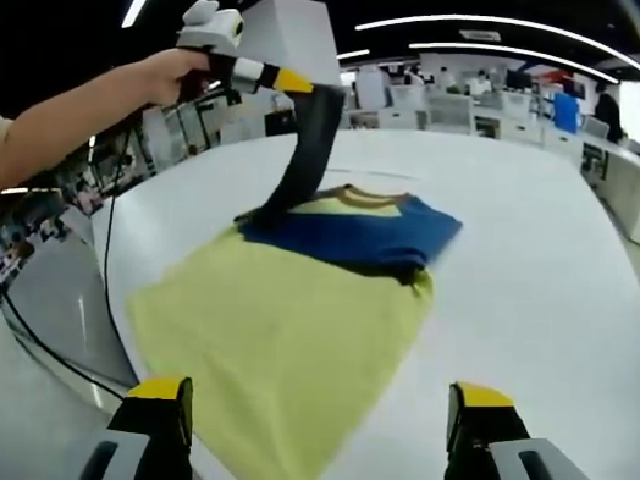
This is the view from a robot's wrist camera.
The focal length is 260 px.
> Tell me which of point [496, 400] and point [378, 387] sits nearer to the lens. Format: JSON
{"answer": "point [496, 400]"}
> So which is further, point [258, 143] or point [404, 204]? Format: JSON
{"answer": "point [258, 143]"}
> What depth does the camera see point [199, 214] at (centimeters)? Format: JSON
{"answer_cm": 56.1}
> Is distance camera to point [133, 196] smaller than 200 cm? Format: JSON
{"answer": true}
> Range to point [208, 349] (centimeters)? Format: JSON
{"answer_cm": 21.9}
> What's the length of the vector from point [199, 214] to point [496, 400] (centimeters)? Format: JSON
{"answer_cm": 61.7}
